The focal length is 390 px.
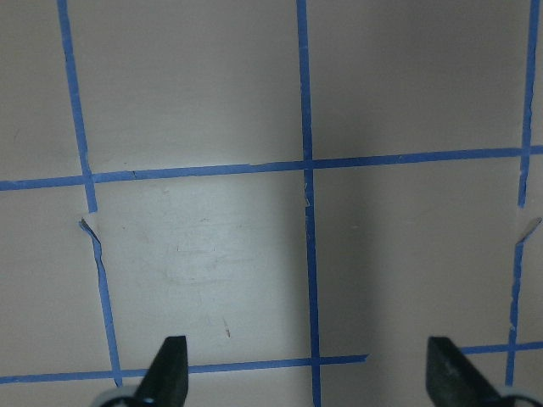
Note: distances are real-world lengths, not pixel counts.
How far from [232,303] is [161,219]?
0.128 metres

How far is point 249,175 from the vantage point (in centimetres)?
43.0

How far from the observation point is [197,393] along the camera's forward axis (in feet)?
1.579

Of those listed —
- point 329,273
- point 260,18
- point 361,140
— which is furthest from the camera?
point 329,273

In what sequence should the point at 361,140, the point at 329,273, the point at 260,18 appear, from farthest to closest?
1. the point at 329,273
2. the point at 361,140
3. the point at 260,18

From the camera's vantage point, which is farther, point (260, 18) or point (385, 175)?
point (385, 175)

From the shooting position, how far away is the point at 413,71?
0.413 metres

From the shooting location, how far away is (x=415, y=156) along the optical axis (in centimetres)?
43.1

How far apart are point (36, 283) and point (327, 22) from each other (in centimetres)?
43.0

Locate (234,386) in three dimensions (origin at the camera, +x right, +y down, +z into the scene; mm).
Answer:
(-50, 225, 481)

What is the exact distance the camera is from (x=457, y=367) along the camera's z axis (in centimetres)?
12.2

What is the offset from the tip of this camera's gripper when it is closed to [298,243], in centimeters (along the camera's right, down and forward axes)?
(1.4, -1.2, 28.6)

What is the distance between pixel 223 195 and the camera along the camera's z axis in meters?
0.434

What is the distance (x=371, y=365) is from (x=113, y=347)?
1.023 feet

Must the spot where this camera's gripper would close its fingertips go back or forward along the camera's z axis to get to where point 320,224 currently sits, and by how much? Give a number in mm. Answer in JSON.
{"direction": "forward", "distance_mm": 282}

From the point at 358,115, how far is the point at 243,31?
14.8 cm

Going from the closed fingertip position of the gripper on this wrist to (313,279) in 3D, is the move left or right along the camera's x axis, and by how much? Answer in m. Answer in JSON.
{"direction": "right", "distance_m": 0.033}

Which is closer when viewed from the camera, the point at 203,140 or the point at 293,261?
the point at 203,140

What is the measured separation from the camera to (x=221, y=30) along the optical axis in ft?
1.310

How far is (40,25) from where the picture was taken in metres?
0.394

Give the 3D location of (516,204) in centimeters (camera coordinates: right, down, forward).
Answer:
(27.4, 0.2, 44.6)

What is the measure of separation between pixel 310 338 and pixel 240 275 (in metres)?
0.115

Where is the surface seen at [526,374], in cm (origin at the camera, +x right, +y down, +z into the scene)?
(31.5, 21.6, 49.0)

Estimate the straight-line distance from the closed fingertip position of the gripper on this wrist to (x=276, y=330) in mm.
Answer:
321

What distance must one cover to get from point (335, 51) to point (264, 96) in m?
0.087

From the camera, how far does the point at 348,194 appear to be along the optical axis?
43.7 centimetres

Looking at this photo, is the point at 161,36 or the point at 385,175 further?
the point at 385,175
